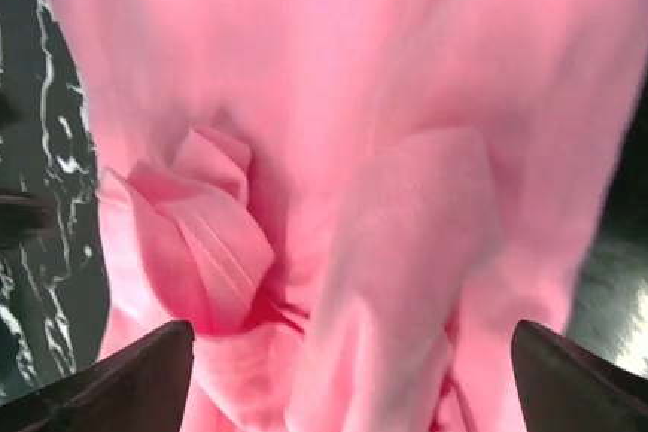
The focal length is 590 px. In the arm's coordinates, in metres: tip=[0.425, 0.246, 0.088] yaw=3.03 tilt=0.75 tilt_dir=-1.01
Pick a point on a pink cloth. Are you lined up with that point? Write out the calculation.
Pink cloth: pixel (359, 99)
Where the gripper would land, going straight down: (399, 298)
Gap right in the image ≈ -0.031 m
Gap up in the image ≈ 0.055 m
Image right, in the arm's axes = (cos(yaw), sin(yaw)) = (cos(3.03), sin(3.03)) = (-0.994, 0.111)
Image up, in the arm's axes = (-sin(yaw), cos(yaw)) = (-0.111, -0.994)
Move = gap right × image right + gap up × image up = -0.031 × (-0.994, 0.111) + 0.055 × (-0.111, -0.994) = (0.025, -0.058) m
Target = tip + move = (0.425, 0.246) + (0.025, -0.058) = (0.450, 0.188) m
Length of the move = √(0.025² + (-0.058)²) = 0.063 m
Lined up (within 0.02 m)? 0.063 ≥ 0.02, so no
